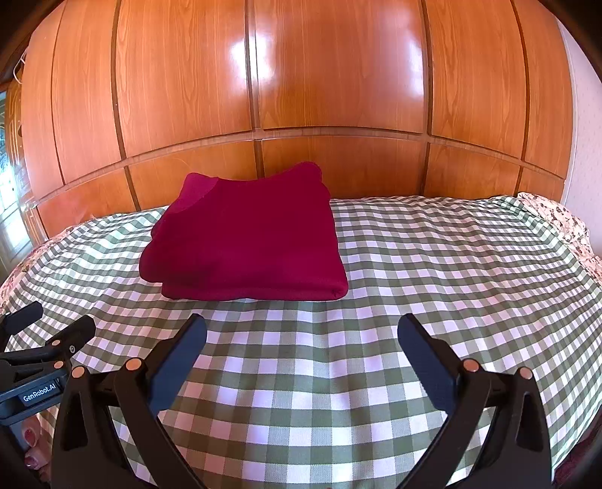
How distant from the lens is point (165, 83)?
14.42 inches

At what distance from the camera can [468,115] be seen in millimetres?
366

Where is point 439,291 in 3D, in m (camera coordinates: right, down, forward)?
(0.155, 0.043, 0.213)

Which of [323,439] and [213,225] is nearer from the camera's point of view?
[323,439]

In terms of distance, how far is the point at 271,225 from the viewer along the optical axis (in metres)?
0.243

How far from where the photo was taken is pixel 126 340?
0.561 feet

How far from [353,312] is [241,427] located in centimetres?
13.7

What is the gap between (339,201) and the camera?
1.344 feet

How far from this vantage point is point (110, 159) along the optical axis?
464 mm

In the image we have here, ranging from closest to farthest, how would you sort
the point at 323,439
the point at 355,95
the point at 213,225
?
the point at 323,439 < the point at 213,225 < the point at 355,95

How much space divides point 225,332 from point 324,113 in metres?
0.442

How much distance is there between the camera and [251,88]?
38.9 centimetres

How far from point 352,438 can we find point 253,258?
0.553 feet

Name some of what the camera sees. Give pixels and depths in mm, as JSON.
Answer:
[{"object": "glossy wooden panelled wall", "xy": [301, 113], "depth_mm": 418}]

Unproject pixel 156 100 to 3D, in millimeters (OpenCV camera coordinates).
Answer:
(-341, -365, 390)

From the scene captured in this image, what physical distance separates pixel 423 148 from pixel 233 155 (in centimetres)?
43.7

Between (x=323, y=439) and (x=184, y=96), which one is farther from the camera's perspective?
(x=184, y=96)

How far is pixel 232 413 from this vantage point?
0.406 ft
